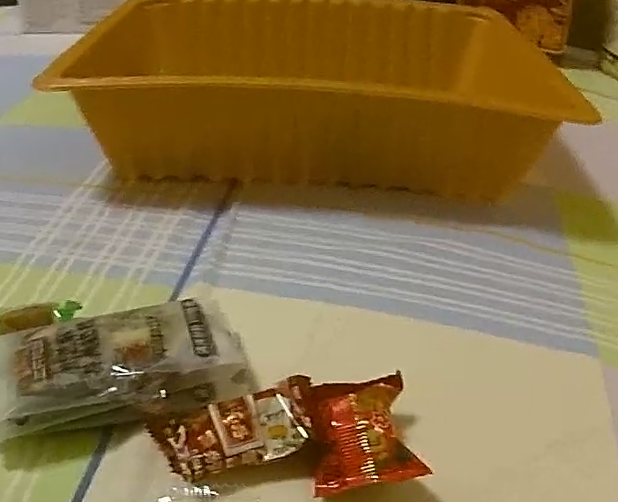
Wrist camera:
Tell me how far into the scene the point at [368, 191] sits, measured from the camera. In cm, please. Use a full sentence.
Judging by eye, the point at [368, 191] is 34.8 cm from the camera.
Measure the straight-line distance from the point at [368, 191] to the point at [6, 432]. In cm, please. Use a full sentence.
distance from the point at [368, 191] to the point at [6, 432] is roughly 22.4 cm
Depth to the point at [487, 336], please. In cm, please. Use a full sentence.
The z-distance from the camera to the point at [487, 336] is 25.6 cm.
